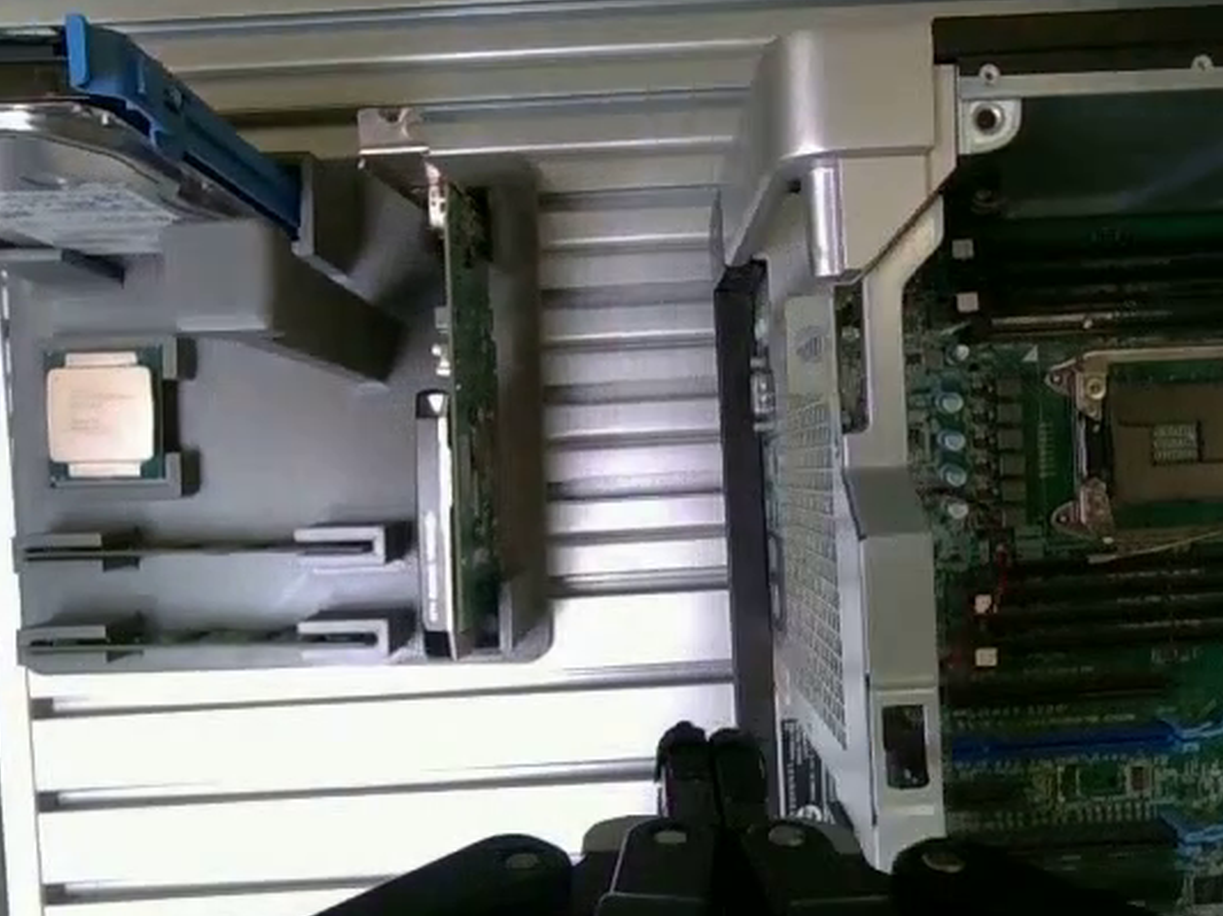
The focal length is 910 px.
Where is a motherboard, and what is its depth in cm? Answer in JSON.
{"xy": [1141, 391], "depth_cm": 35.9}
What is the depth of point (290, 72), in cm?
37.5
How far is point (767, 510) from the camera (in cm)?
35.2
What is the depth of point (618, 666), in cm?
37.9
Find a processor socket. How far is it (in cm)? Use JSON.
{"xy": [1178, 425], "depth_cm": 36.0}
